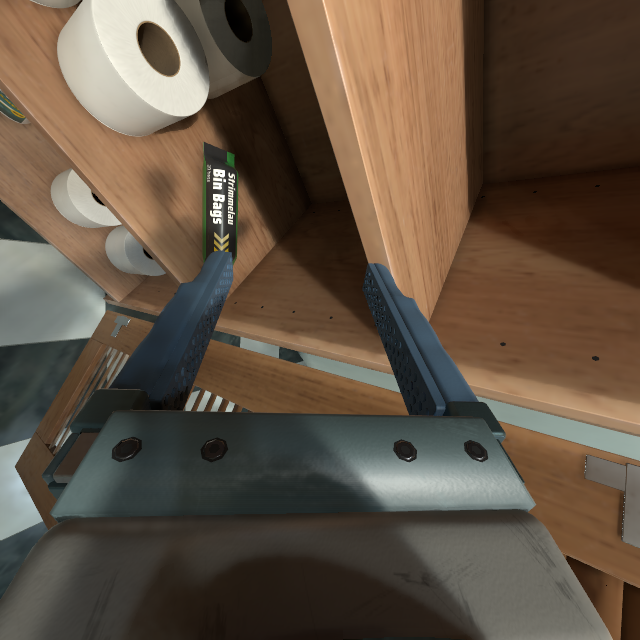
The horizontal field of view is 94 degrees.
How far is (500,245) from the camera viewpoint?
363 mm

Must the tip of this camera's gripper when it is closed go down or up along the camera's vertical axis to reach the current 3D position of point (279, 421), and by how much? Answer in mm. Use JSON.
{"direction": "down", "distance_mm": 48}

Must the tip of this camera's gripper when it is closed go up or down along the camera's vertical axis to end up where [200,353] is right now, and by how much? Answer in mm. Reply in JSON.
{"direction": "down", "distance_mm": 39}

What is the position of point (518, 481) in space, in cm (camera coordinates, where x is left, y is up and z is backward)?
(-3.8, -3.1, -5.6)

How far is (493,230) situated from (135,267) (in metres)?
0.647

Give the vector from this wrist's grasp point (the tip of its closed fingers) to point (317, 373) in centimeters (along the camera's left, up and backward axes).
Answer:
(-0.8, -8.7, -16.6)

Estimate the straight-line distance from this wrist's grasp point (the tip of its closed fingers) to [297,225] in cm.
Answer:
48.2

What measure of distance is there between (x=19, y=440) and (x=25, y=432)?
18mm

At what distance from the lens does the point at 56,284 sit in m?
0.661

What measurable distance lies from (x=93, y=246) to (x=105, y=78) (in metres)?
0.450

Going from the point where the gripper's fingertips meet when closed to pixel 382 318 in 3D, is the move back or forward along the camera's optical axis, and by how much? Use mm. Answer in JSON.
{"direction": "back", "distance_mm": 32}

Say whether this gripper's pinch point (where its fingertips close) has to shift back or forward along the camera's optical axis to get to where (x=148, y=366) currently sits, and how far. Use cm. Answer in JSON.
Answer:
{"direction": "back", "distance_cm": 8.3}

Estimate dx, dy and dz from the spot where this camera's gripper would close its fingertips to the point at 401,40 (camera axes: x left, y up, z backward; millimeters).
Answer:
(-62, 147, -19)

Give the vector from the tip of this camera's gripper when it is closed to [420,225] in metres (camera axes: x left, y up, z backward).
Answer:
(-0.099, 0.055, -0.093)

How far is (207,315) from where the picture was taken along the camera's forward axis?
11.2cm

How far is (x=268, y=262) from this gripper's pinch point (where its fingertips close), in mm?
402

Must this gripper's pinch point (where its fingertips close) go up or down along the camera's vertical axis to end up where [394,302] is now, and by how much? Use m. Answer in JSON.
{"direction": "down", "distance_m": 0.020}

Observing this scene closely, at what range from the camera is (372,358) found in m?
0.317

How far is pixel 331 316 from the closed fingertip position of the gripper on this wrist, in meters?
0.223

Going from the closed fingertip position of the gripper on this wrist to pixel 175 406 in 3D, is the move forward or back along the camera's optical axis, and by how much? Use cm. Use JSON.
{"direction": "back", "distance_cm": 8.1}
